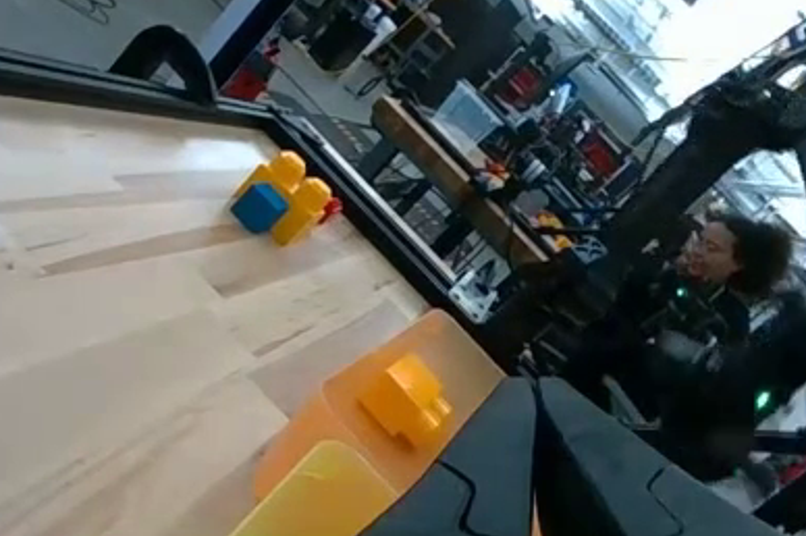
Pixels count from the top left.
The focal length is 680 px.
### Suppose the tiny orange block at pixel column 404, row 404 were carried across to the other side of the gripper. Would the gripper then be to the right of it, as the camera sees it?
no

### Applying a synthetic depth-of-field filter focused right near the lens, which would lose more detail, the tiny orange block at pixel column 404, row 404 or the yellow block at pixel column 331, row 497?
the tiny orange block

